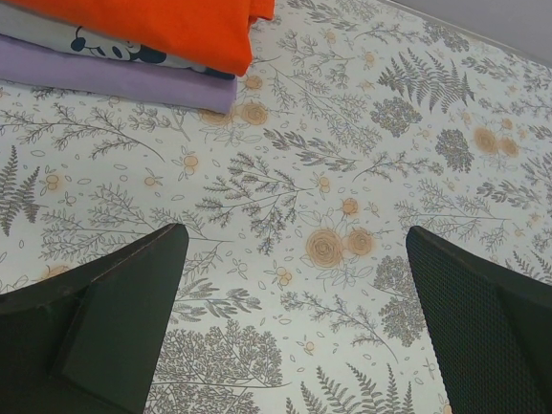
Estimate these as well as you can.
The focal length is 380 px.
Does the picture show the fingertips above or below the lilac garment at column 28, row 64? Below.
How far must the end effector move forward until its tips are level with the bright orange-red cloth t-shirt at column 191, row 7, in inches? 9.5 in.
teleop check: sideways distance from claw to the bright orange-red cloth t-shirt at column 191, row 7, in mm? Left by 91 mm.
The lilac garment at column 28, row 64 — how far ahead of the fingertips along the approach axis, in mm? 203 mm.
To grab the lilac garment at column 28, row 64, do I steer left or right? Left.
